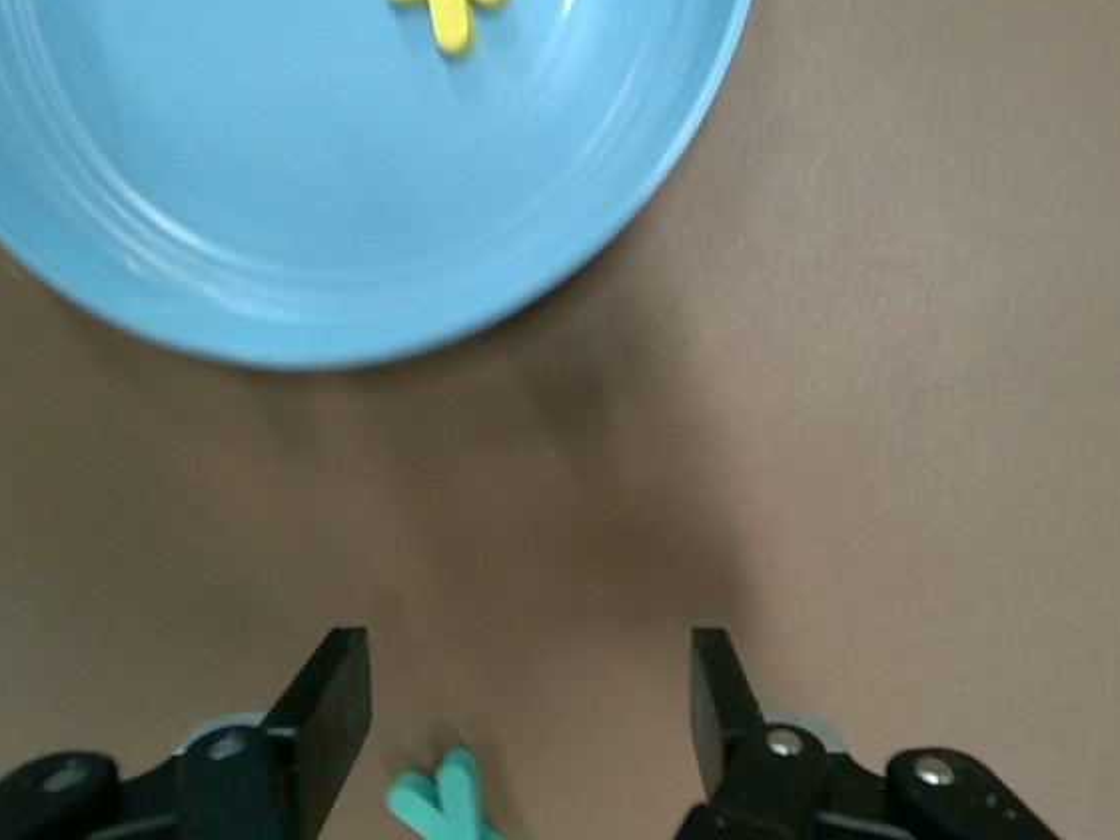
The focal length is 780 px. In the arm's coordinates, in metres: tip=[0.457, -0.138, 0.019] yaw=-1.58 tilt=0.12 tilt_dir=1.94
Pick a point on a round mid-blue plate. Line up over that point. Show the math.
Round mid-blue plate: pixel (192, 112)
Where the gripper would land: (549, 602)
Error right in the image ~ -0.083 m
Error up in the image ~ 0.121 m
Image right, in the arm's axes = (cos(yaw), sin(yaw)) = (cos(-1.58), sin(-1.58)) = (-0.009, -1.000)
Image up, in the arm's axes = (-sin(yaw), cos(yaw)) = (1.000, -0.009)
Move = error right * image right + error up * image up = -0.083 * (-0.009, -1.000) + 0.121 * (1.000, -0.009) = (0.122, 0.082) m
Target = tip + move = (0.457, -0.138) + (0.122, 0.082) = (0.579, -0.056) m
Length of the move = sqrt(0.122**2 + 0.082**2) = 0.147 m
Already lined up (within 0.02 m)? 0.147 >= 0.02, so no
